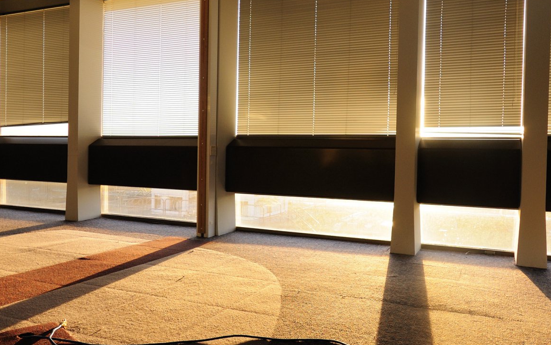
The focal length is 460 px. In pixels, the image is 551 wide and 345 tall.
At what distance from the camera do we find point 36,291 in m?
3.11

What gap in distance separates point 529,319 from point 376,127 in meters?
2.79

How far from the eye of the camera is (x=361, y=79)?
520 cm

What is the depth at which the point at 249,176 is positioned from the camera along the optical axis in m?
5.63

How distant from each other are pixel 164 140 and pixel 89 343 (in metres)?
4.35

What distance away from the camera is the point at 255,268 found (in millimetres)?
3902

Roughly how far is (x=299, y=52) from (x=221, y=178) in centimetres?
179

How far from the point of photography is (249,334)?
2406 mm

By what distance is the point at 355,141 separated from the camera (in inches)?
203

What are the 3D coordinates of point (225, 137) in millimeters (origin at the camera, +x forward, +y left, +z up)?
(5756, 625, 426)

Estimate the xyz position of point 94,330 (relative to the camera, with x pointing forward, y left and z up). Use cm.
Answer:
(244, 97, -85)

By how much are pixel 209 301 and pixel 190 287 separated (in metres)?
0.36

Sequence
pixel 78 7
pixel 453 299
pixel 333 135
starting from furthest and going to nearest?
1. pixel 78 7
2. pixel 333 135
3. pixel 453 299

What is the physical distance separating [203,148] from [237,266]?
198cm

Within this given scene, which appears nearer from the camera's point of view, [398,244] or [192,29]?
[398,244]

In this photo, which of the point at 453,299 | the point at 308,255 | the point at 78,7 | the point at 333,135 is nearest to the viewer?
the point at 453,299

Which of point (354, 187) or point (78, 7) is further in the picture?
point (78, 7)

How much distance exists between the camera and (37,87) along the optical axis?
744cm

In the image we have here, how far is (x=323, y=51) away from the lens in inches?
213

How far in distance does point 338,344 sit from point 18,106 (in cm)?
730

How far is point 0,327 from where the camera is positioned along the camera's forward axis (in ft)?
8.05

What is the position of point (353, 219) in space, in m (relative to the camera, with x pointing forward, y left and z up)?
(5.42, -0.93, -0.56)

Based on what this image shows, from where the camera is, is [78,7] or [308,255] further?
[78,7]
